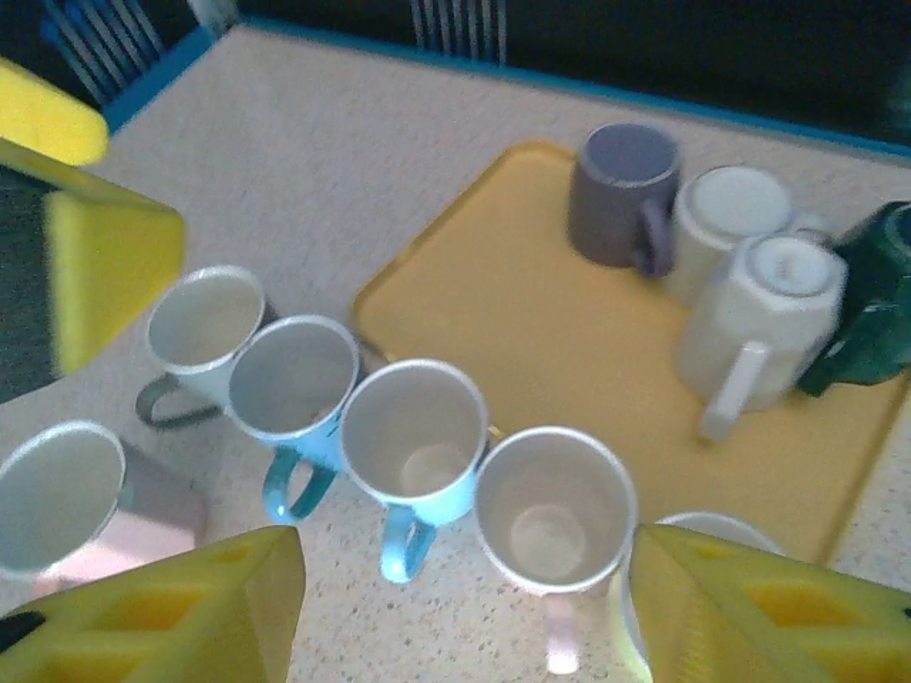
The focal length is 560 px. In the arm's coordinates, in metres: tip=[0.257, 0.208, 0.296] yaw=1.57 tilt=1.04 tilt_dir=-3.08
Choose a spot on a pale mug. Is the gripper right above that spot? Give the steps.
Pale mug: pixel (555, 497)
Going straight down, the gripper lands at: (517, 664)
Gap right in the picture ≈ 0.032 m
Gap up in the picture ≈ 0.094 m
Picture right, in the arm's axes = (cos(yaw), sin(yaw)) = (cos(1.57), sin(1.57)) = (0.001, 1.000)
Picture up, in the arm's axes = (-sin(yaw), cos(yaw)) = (-1.000, 0.001)
Move = gap right × picture right + gap up × picture up = 0.032 × (0.001, 1.000) + 0.094 × (-1.000, 0.001) = (-0.094, 0.032) m
New position = tip + move = (0.257, 0.208) + (-0.094, 0.032) = (0.163, 0.240) m
Distance to move = √((-0.094)² + 0.032²) = 0.099 m
Lined up (within 0.02 m)? 0.099 ≥ 0.02, so no
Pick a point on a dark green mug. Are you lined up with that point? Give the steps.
Dark green mug: pixel (869, 349)
Going straight down, the gripper lands at: (517, 664)
Gap right in the picture ≈ 0.237 m
Gap up in the picture ≈ 0.167 m
Picture right, in the arm's axes = (cos(yaw), sin(yaw)) = (cos(1.57), sin(1.57)) = (0.001, 1.000)
Picture up, in the arm's axes = (-sin(yaw), cos(yaw)) = (-1.000, 0.001)
Move = gap right × picture right + gap up × picture up = 0.237 × (0.001, 1.000) + 0.167 × (-1.000, 0.001) = (-0.167, 0.237) m
New position = tip + move = (0.257, 0.208) + (-0.167, 0.237) = (0.090, 0.445) m
Distance to move = √((-0.167)² + 0.237²) = 0.290 m
Lined up (within 0.02 m)? 0.290 ≥ 0.02, so no
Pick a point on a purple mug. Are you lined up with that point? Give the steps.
Purple mug: pixel (628, 167)
Going straight down, the gripper lands at: (517, 664)
Gap right in the picture ≈ 0.105 m
Gap up in the picture ≈ 0.309 m
Picture right, in the arm's axes = (cos(yaw), sin(yaw)) = (cos(1.57), sin(1.57)) = (0.001, 1.000)
Picture up, in the arm's axes = (-sin(yaw), cos(yaw)) = (-1.000, 0.001)
Move = gap right × picture right + gap up × picture up = 0.105 × (0.001, 1.000) + 0.309 × (-1.000, 0.001) = (-0.309, 0.105) m
New position = tip + move = (0.257, 0.208) + (-0.309, 0.105) = (-0.052, 0.313) m
Distance to move = √((-0.309)² + 0.105²) = 0.326 m
Lined up (within 0.02 m)? 0.326 ≥ 0.02, so no
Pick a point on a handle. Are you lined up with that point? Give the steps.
Handle: pixel (406, 537)
Going straight down, the gripper lands at: (517, 664)
Gap right in the picture ≈ -0.050 m
Gap up in the picture ≈ 0.053 m
Picture right, in the arm's axes = (cos(yaw), sin(yaw)) = (cos(1.57), sin(1.57)) = (0.001, 1.000)
Picture up, in the arm's axes = (-sin(yaw), cos(yaw)) = (-1.000, 0.001)
Move = gap right × picture right + gap up × picture up = -0.050 × (0.001, 1.000) + 0.053 × (-1.000, 0.001) = (-0.053, -0.050) m
New position = tip + move = (0.257, 0.208) + (-0.053, -0.050) = (0.204, 0.158) m
Distance to move = √((-0.053)² + (-0.050)²) = 0.073 m
Lined up (within 0.02 m)? 0.073 ≥ 0.02, so no
